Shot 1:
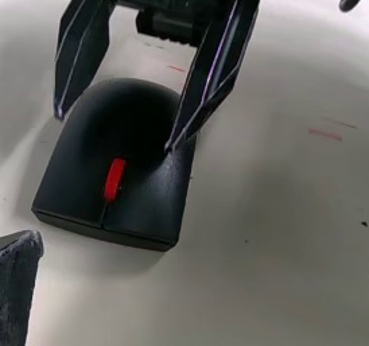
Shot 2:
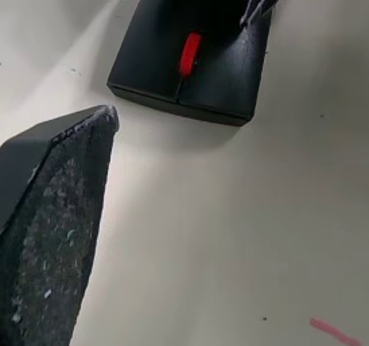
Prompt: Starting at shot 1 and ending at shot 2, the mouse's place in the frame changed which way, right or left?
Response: right

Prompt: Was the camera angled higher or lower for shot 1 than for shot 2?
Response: higher

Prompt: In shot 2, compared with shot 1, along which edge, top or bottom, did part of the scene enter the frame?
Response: bottom

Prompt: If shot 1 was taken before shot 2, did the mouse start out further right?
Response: no

